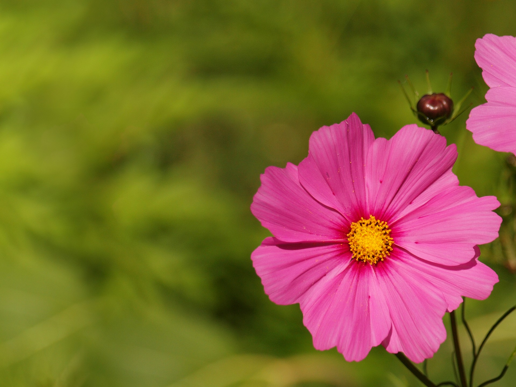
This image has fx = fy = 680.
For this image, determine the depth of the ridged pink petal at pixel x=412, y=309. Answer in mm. 180 mm
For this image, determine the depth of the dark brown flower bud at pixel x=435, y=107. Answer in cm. 18.7 cm
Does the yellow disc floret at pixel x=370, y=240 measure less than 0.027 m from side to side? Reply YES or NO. YES
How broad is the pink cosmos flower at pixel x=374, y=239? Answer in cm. 7.0 cm
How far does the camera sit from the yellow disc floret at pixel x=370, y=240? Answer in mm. 195 mm
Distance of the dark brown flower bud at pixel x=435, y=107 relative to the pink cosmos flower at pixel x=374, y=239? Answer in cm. 4.1 cm
